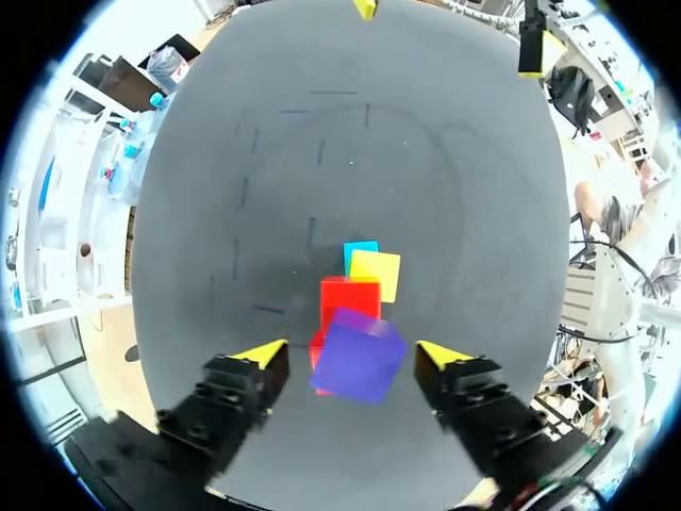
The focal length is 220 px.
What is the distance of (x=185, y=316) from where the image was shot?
22.8 cm

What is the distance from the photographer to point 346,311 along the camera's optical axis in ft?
0.31

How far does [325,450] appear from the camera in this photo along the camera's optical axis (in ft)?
0.76

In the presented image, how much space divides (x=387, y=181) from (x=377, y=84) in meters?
0.14

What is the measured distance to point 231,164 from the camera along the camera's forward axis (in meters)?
0.23

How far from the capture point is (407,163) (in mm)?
224

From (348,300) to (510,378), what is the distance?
0.993 ft

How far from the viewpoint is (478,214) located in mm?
225

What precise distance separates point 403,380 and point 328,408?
98mm

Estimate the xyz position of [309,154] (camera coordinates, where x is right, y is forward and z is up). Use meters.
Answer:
(-0.046, 0.224, 0.116)

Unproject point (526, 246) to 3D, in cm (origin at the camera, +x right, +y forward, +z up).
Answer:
(22.8, 22.6, 1.8)

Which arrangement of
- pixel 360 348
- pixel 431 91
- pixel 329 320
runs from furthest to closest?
pixel 431 91 → pixel 329 320 → pixel 360 348

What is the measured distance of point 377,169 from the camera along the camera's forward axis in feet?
0.74

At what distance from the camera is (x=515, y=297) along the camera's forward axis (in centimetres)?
22.7

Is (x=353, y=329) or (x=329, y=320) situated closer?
(x=353, y=329)

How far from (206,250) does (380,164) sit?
222 millimetres

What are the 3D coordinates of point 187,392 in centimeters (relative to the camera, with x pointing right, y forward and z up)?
(-25.1, 23.1, -20.3)

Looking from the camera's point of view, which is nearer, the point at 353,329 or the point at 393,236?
the point at 353,329

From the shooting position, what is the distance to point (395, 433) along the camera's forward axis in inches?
9.12

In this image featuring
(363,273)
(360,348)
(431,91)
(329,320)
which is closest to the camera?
(360,348)

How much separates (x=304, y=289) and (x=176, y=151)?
0.28 metres

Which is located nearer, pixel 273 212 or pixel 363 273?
pixel 363 273

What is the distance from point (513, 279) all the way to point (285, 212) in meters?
0.28
